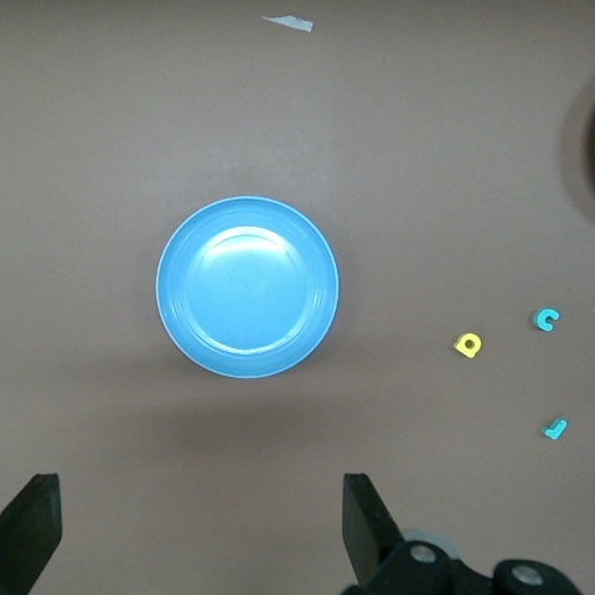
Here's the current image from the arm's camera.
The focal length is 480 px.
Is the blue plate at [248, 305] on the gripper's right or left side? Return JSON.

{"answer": "right"}

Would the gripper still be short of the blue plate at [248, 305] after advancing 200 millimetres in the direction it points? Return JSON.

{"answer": true}

